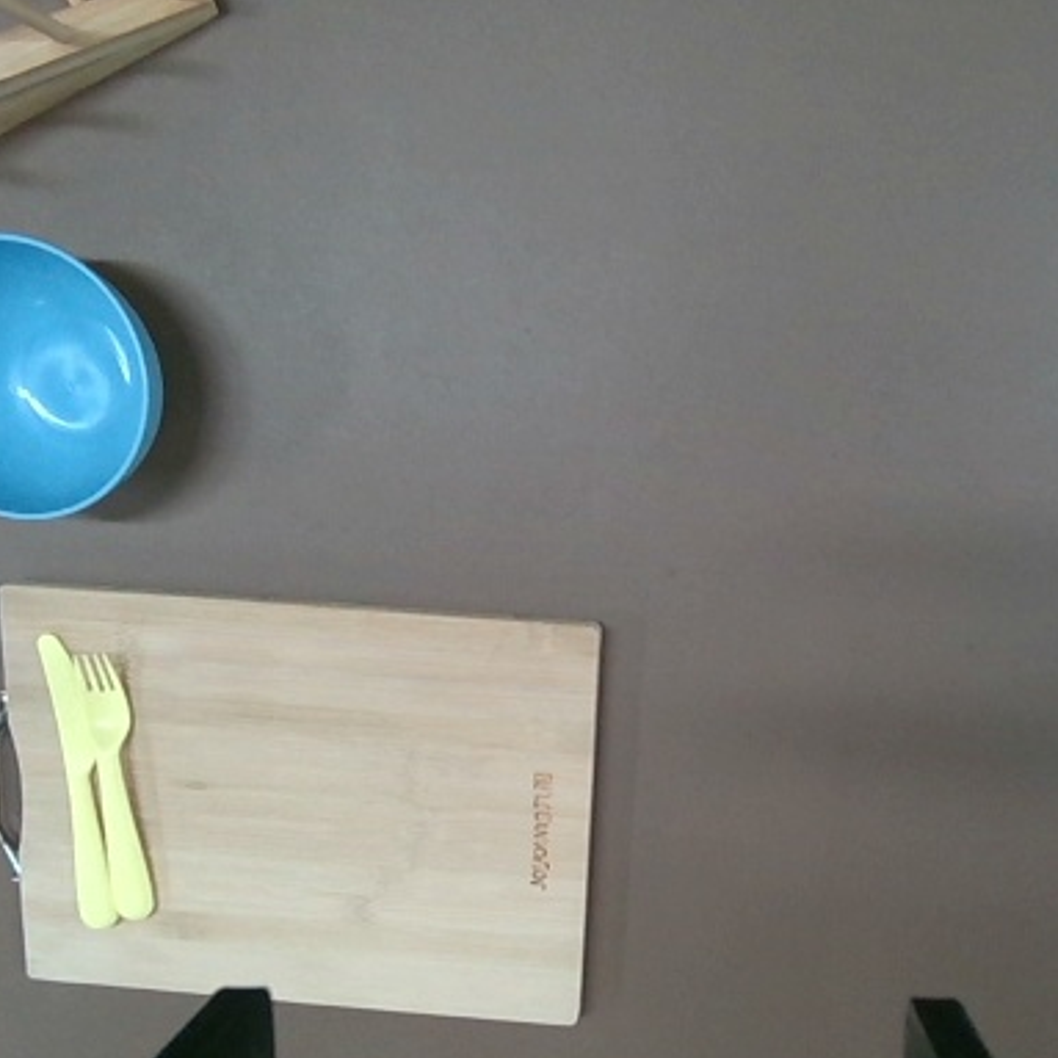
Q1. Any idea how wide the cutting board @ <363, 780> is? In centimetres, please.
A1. 32.6 centimetres

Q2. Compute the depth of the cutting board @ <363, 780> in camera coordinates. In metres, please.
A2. 0.599 metres

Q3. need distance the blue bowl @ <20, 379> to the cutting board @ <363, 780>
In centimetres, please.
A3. 27.5 centimetres

